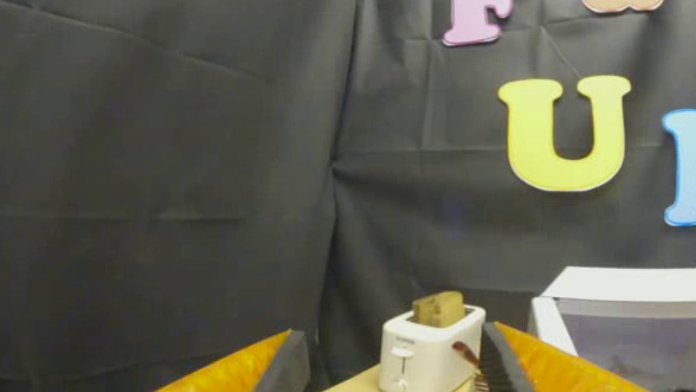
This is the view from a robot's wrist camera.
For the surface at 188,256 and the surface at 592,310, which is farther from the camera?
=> the surface at 188,256
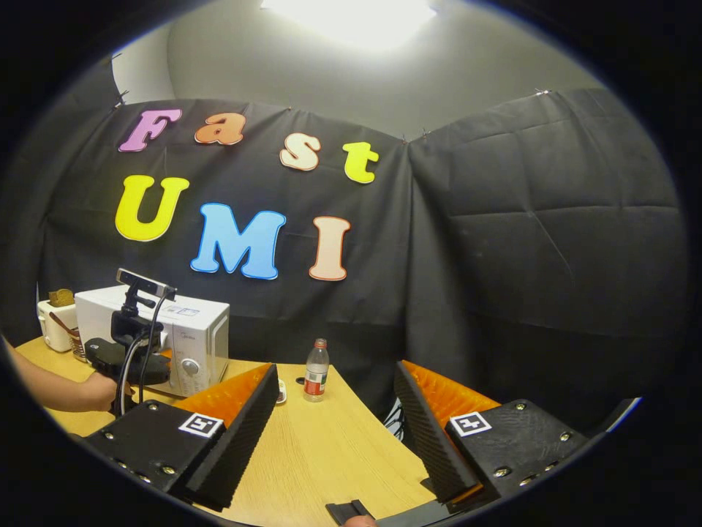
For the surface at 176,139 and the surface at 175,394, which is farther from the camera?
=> the surface at 176,139
